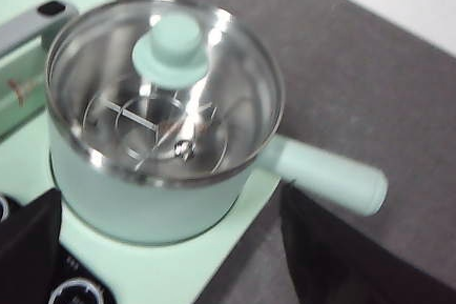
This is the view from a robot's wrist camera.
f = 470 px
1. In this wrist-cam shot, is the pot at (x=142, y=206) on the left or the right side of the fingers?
left
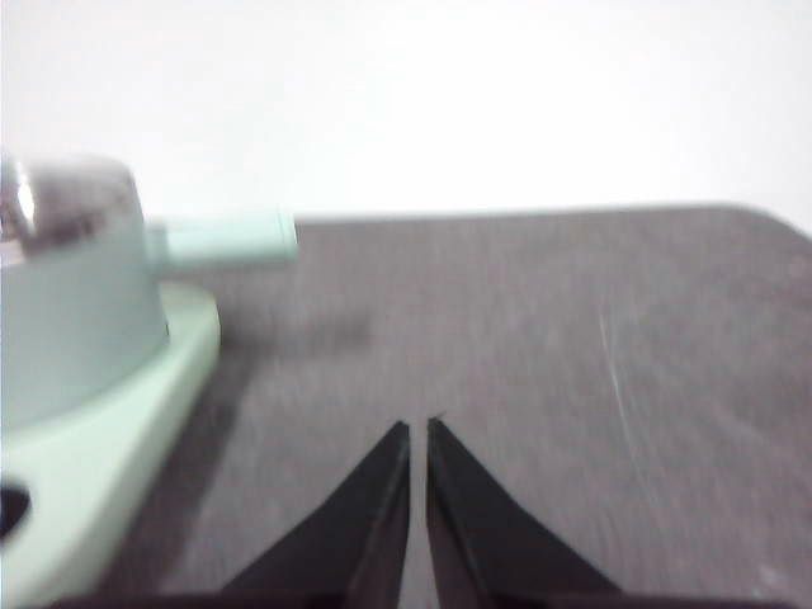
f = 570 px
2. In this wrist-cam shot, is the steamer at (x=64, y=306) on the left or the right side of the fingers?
left
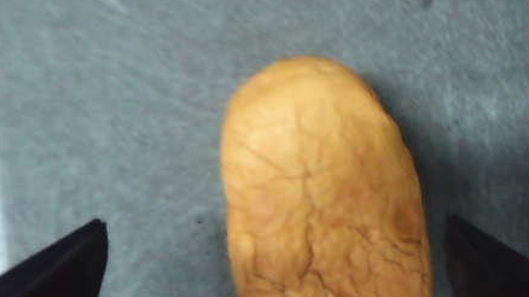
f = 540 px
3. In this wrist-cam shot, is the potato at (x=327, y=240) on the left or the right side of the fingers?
right
